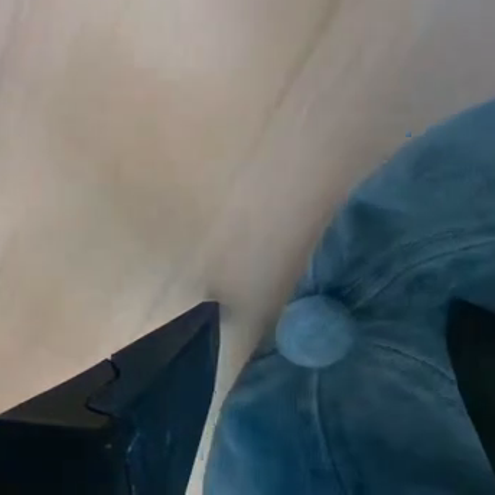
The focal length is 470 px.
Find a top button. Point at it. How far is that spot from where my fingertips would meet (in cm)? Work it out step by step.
Where the fingertips would meet: at (320, 321), depth ≈ 11.0 cm
Top button: at (315, 331), depth ≈ 9.2 cm
Forward = object depth − fingertip depth = 9.2 − 11.0 = -1.8 cm
Right of the fingertips ≈ -0.3 cm
Down from the fingertips ≈ -0.1 cm
Distance = √(forward² + right² + down²) = √((-1.8)² + (-0.3)² + (-0.1)²) = 1.8 cm
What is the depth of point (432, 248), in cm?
8.4
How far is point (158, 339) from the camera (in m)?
0.079
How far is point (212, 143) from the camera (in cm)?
9.2
